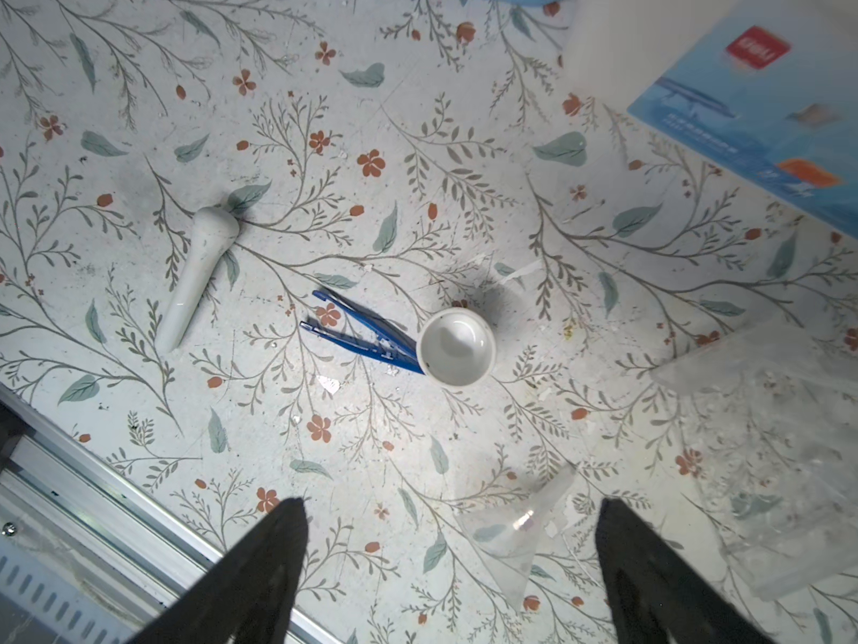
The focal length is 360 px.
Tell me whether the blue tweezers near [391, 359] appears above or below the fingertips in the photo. Above
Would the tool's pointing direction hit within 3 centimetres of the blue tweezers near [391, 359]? No
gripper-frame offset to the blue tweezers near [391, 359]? Left 1.5 inches; down 1.7 inches; forward 5.4 inches
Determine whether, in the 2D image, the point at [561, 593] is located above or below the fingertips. Below
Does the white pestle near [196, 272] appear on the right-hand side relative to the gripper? No
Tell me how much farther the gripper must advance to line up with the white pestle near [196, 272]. 6.0 inches
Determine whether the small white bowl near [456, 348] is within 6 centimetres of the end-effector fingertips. No
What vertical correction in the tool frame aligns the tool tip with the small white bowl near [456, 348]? Down 1.5 inches
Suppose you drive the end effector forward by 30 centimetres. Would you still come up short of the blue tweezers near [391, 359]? No
